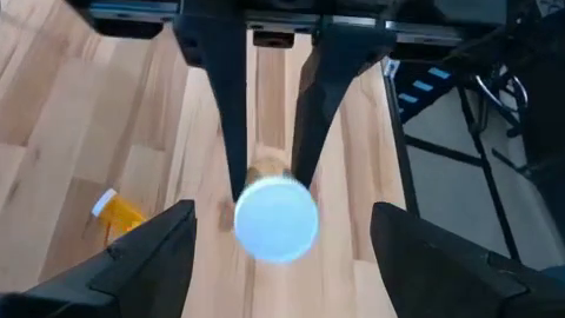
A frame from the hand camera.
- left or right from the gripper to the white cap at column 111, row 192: Left.
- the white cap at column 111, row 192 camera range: 13.1in.
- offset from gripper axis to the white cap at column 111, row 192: Left: 5.4in; down: 3.5in.
